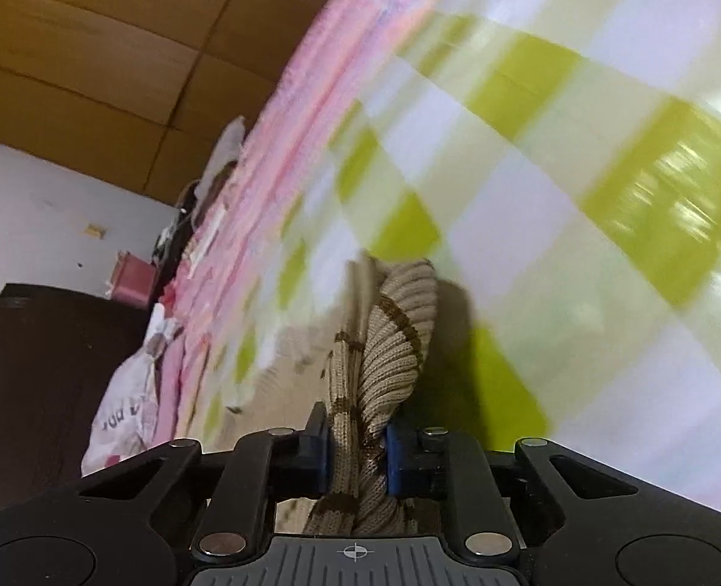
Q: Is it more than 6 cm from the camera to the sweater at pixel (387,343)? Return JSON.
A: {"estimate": true}
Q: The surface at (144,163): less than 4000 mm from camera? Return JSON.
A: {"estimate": true}
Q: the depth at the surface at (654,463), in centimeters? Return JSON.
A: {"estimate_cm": 9.6}
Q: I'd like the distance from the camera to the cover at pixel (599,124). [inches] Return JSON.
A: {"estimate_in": 5.7}
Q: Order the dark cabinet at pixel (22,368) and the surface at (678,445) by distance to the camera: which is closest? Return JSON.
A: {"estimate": "surface at (678,445)"}
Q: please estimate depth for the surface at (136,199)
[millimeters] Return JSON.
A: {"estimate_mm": 2173}
